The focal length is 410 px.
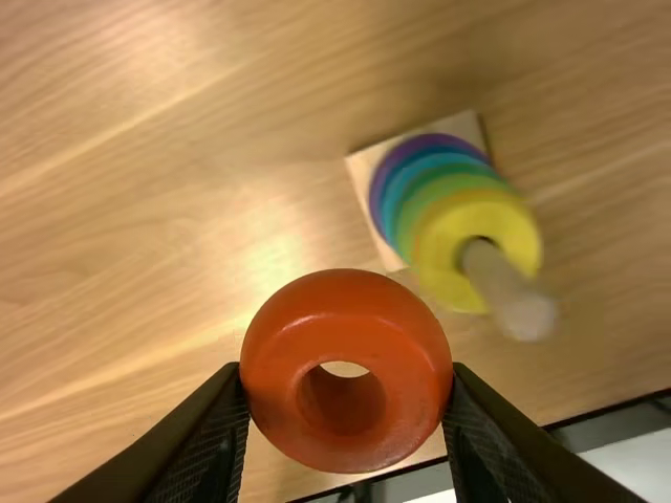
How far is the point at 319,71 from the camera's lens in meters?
0.263

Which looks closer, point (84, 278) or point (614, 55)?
point (614, 55)

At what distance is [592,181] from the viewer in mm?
275

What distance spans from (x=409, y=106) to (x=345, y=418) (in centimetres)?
22.6

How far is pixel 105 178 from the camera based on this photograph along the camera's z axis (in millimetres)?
290

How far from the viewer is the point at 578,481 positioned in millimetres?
53

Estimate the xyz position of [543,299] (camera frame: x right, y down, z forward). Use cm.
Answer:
(5.2, 1.3, 10.5)

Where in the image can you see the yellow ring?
(440, 253)

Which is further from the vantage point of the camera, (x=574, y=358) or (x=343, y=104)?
(x=574, y=358)

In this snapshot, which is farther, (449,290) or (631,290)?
(631,290)

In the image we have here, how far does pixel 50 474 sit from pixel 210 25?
415 millimetres

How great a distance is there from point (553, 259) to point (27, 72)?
0.382 metres

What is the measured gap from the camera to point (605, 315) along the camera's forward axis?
0.999ft

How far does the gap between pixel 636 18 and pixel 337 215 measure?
219mm

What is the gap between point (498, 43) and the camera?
0.828 feet

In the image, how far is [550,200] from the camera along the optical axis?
28.0cm

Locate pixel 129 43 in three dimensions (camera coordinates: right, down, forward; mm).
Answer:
(-135, -133, 262)

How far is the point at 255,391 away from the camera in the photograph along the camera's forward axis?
7.9 centimetres
